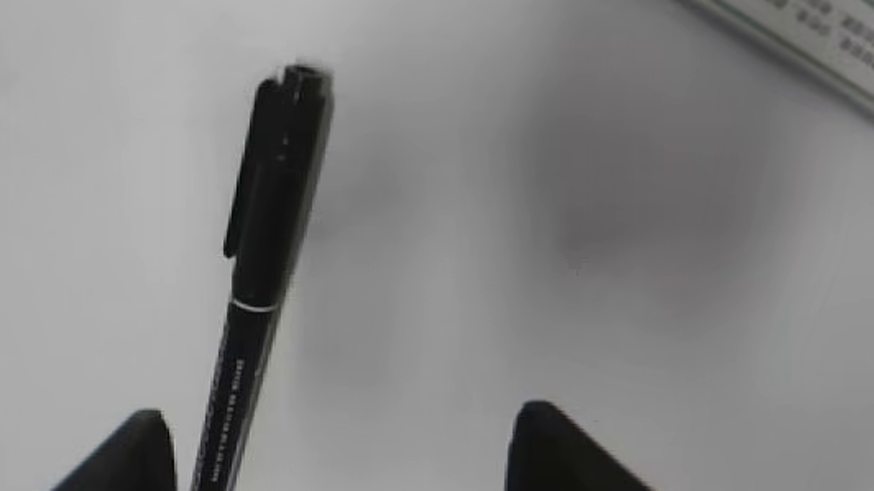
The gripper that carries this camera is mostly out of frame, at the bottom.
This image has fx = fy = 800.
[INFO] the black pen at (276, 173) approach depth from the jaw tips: 5.3 cm
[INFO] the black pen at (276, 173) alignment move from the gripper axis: 1.2 cm to the left / 3.1 cm up
